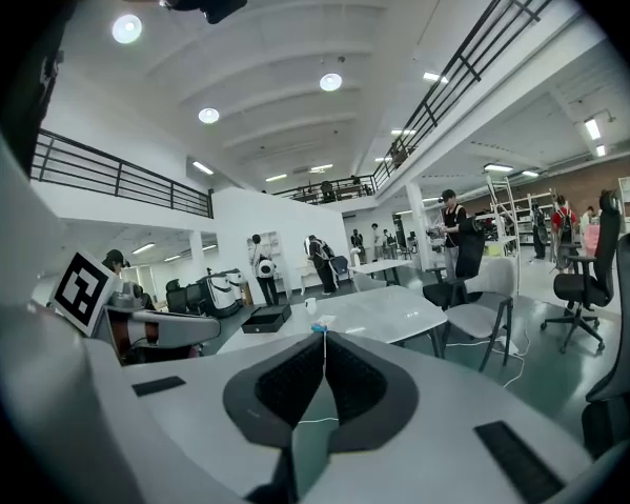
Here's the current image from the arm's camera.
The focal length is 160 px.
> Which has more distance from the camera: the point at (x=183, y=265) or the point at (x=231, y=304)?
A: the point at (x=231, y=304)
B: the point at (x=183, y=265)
B
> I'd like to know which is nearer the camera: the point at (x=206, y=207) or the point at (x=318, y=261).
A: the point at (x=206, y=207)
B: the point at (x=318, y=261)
B
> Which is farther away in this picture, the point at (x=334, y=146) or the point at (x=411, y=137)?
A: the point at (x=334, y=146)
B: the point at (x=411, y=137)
A
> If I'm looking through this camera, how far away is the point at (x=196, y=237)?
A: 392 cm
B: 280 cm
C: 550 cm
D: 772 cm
A
